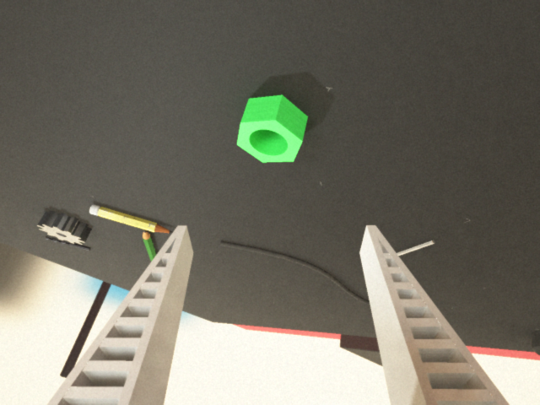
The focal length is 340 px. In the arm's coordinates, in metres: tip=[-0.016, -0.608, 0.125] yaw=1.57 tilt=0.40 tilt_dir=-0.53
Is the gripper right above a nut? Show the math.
Nut: pixel (275, 120)
Spot straight below the gripper: (310, 89)
Offset right in the picture ≈ -0.013 m
Offset up in the picture ≈ -0.006 m
Picture right, in the arm's axes = (cos(yaw), sin(yaw)) = (cos(1.57), sin(1.57)) = (0.001, 1.000)
Picture up, in the arm's axes = (-sin(yaw), cos(yaw)) = (-1.000, 0.001)
Move = offset right × picture right + offset up × picture up = -0.013 × (0.001, 1.000) + (-0.006) × (-1.000, 0.001) = (0.006, -0.013) m
Goal = tip + move = (-0.016, -0.608) + (0.006, -0.013) = (-0.010, -0.621) m
Length of the move = √(0.006² + (-0.013)²) = 0.014 m
Lined up (within 0.02 m)? 0.014 < 0.02, so yes
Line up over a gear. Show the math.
Gear: pixel (64, 227)
Spot straight below the gripper: (310, 89)
Offset right in the picture ≈ -0.271 m
Offset up in the picture ≈ -0.251 m
Picture right, in the arm's axes = (cos(yaw), sin(yaw)) = (cos(1.57), sin(1.57)) = (0.001, 1.000)
Picture up, in the arm's axes = (-sin(yaw), cos(yaw)) = (-1.000, 0.001)
Move = offset right × picture right + offset up × picture up = -0.271 × (0.001, 1.000) + (-0.251) × (-1.000, 0.001) = (0.251, -0.271) m
Goal = tip + move = (-0.016, -0.608) + (0.251, -0.271) = (0.235, -0.879) m
Length of the move = √(0.251² + (-0.271)²) = 0.369 m
Lined up before moving (within 0.02 m)? 0.369 ≥ 0.02, so no
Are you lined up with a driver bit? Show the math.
Driver bit: pixel (416, 247)
Spot straight below the gripper: (310, 89)
Offset right in the picture ≈ 0.101 m
Offset up in the picture ≈ -0.145 m
Picture right, in the arm's axes = (cos(yaw), sin(yaw)) = (cos(1.57), sin(1.57)) = (0.001, 1.000)
Picture up, in the arm's axes = (-sin(yaw), cos(yaw)) = (-1.000, 0.001)
Move = offset right × picture right + offset up × picture up = 0.101 × (0.001, 1.000) + (-0.145) × (-1.000, 0.001) = (0.145, 0.101) m
Goal = tip + move = (-0.016, -0.608) + (0.145, 0.101) = (0.129, -0.507) m
Length of the move = √(0.145² + 0.101²) = 0.177 m
Lined up (within 0.02 m)? 0.177 ≥ 0.02, so no
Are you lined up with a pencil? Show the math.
Pencil: pixel (127, 219)
Spot straight below the gripper: (310, 89)
Offset right in the picture ≈ -0.173 m
Offset up in the picture ≈ -0.203 m
Picture right, in the arm's axes = (cos(yaw), sin(yaw)) = (cos(1.57), sin(1.57)) = (0.001, 1.000)
Picture up, in the arm's axes = (-sin(yaw), cos(yaw)) = (-1.000, 0.001)
Move = offset right × picture right + offset up × picture up = -0.173 × (0.001, 1.000) + (-0.203) × (-1.000, 0.001) = (0.203, -0.173) m
Goal = tip + move = (-0.016, -0.608) + (0.203, -0.173) = (0.187, -0.781) m
Length of the move = √(0.203² + (-0.173)²) = 0.267 m
Lined up (within 0.02 m)? 0.267 ≥ 0.02, so no
